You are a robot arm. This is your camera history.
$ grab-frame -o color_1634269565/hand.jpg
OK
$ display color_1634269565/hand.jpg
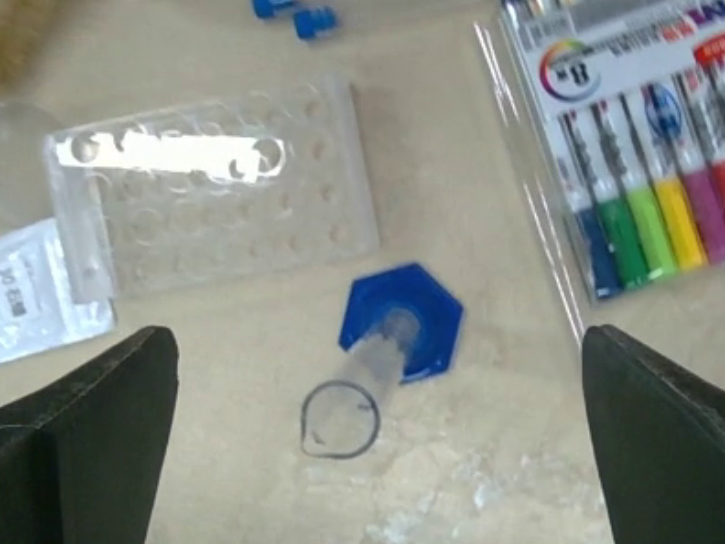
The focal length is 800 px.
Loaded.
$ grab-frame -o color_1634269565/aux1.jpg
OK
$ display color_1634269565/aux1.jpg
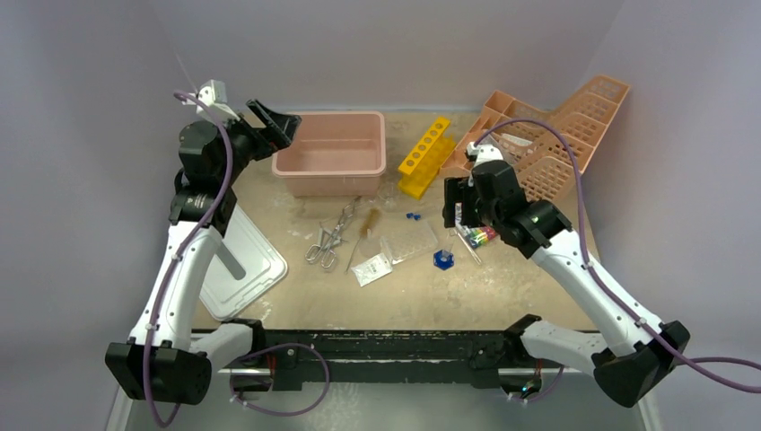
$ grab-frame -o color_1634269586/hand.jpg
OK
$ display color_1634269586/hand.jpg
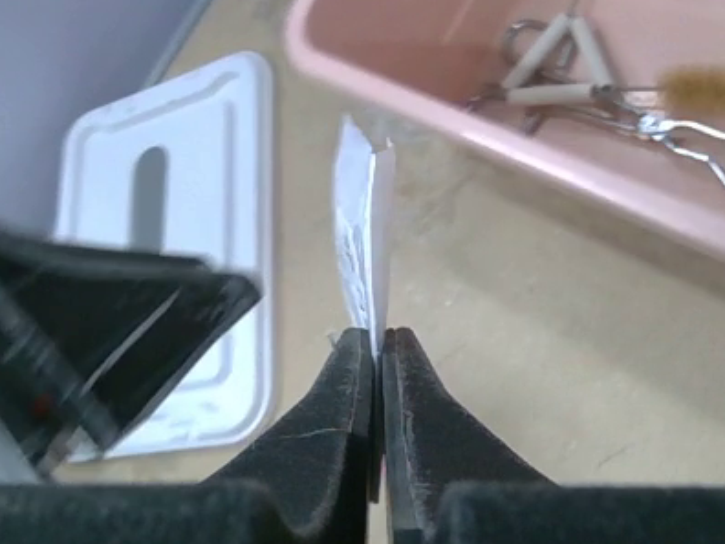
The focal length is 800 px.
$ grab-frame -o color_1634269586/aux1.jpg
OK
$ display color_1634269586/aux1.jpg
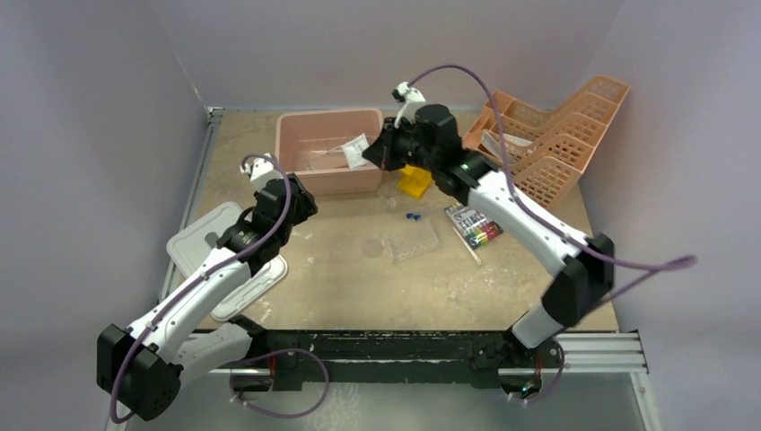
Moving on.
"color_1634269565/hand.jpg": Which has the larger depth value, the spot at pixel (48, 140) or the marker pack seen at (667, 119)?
The spot at pixel (48, 140).
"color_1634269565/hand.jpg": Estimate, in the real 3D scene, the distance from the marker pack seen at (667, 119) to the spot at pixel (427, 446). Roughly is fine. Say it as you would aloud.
Seven inches.
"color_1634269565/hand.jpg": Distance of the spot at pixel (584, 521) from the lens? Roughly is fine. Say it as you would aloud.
Fourteen inches.
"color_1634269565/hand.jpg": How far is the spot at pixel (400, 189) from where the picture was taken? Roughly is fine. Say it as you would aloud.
Fourteen inches.
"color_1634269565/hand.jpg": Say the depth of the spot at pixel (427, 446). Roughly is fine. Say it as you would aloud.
Fourteen inches.
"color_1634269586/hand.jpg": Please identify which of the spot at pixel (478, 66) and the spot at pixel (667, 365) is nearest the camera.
The spot at pixel (667, 365).
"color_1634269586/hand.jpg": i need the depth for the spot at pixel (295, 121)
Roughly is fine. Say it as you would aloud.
Twenty-three inches.
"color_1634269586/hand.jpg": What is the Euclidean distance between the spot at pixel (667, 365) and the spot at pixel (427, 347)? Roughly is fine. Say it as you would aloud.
Five inches.
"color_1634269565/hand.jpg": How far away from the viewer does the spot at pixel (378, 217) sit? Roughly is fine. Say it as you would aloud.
Fourteen inches.
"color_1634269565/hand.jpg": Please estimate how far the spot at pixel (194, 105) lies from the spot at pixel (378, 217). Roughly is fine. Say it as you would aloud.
Four inches.
